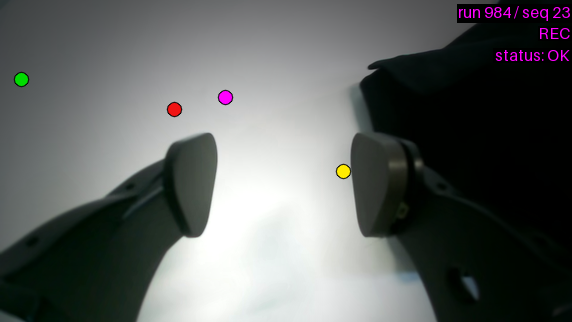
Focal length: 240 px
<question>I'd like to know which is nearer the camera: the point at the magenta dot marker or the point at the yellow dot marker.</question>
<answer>That's the point at the yellow dot marker.</answer>
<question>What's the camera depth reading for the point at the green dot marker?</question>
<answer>I'd estimate 29.8 centimetres.</answer>
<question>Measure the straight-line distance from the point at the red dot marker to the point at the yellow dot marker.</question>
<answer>I get 17.6 centimetres.</answer>
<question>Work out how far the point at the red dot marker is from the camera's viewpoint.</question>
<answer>24.1 centimetres, roughly.</answer>
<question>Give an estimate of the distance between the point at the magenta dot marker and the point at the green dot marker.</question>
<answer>Just about 28.6 centimetres.</answer>
